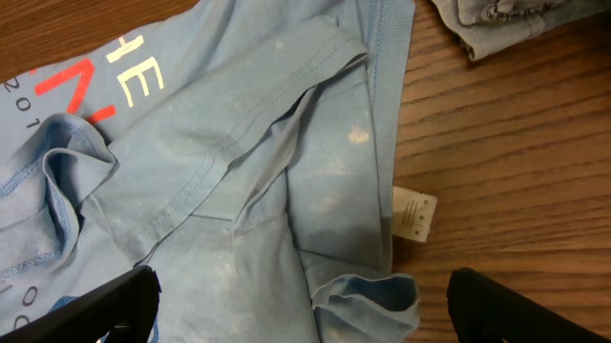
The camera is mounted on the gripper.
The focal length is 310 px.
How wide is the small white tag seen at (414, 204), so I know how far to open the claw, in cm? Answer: It's about 2.1cm across.
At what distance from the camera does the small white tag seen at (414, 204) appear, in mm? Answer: Around 170mm.
